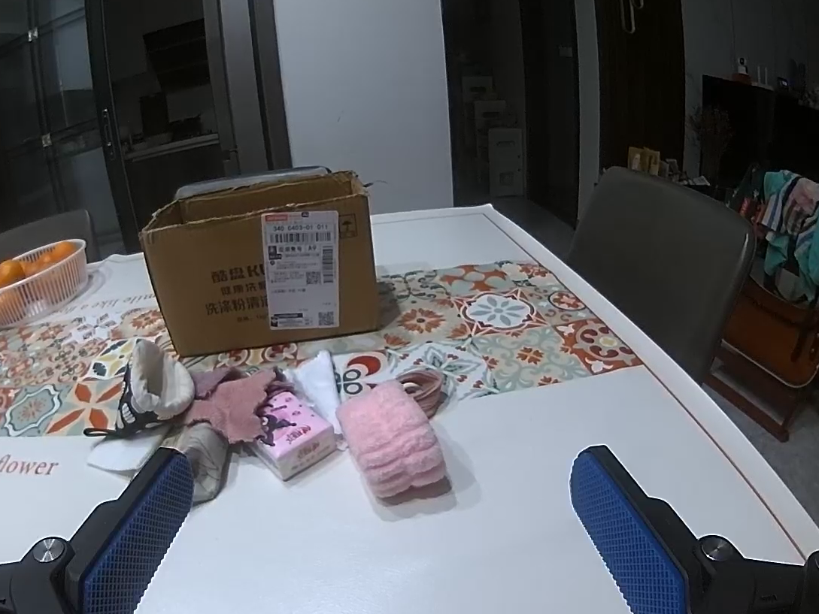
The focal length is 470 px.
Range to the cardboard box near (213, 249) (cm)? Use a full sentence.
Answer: Relative to the camera, the cardboard box near (213, 249) sits at a depth of 42.7 cm.
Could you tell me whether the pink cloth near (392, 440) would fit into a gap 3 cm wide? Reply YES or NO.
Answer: NO
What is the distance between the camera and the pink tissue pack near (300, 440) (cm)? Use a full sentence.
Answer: Looking through the camera, the pink tissue pack near (300, 440) is about 32.0 cm away.
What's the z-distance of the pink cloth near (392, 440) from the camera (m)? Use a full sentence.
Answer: The estimated depth of the pink cloth near (392, 440) from the camera is 0.282 m.
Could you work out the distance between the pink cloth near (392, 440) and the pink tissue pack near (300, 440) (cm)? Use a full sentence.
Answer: A string stretched from the pink cloth near (392, 440) to the pink tissue pack near (300, 440) would measure 7.6 cm.
